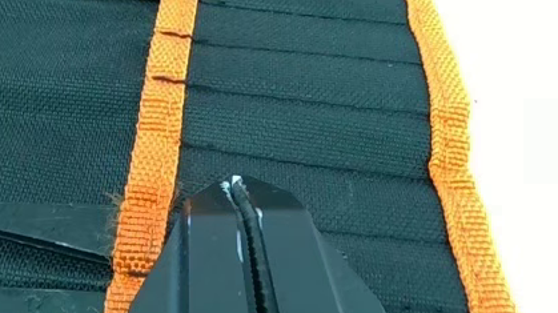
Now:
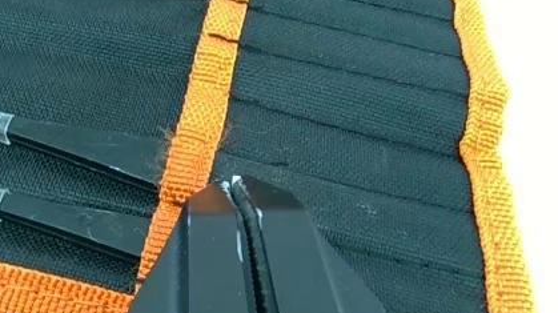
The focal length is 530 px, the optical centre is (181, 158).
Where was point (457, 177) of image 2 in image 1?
[428, 205]
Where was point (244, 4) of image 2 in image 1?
[188, 38]
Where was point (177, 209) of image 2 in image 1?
[134, 279]
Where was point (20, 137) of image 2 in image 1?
out of view
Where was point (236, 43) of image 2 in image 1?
[183, 83]
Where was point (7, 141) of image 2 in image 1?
out of view
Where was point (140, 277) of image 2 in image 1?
out of view
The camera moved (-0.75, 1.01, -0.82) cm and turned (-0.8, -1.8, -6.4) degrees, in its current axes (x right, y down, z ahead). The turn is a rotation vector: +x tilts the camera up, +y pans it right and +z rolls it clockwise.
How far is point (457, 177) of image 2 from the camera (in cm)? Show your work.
Match in image 1: (428, 205)
Lens distortion: small
With the camera's turn undone = (428, 205) rotated by (0.8, 1.8, 6.4) degrees = (442, 227)
Parallax in y = 227 − 177 = 50 px
Pixels from centre = 227 − 158 = 69 px
Depth = (focal length × move down − pixels from centre × move ahead) / parallax = (530 × 1.01 − 69 × (-0.82)) / 50 = (535.3 − (-56.58)) / 50 = 591.88 / 50 = 11.8 cm
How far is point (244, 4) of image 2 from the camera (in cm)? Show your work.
Match in image 1: (188, 38)
Lens distortion: small
With the camera's turn undone = (188, 38) rotated by (0.8, 1.8, 6.4) degrees = (218, 33)
Parallax in y = 33 − 4 = 29 px
Pixels from centre = 33 − 158 = -125 px
Depth = (focal length × move down − pixels from centre × move ahead) / parallax = (530 × 1.01 − (-125) × (-0.82)) / 29 = (535.3 − 102.5) / 29 = 432.8 / 29 = 14.9 cm
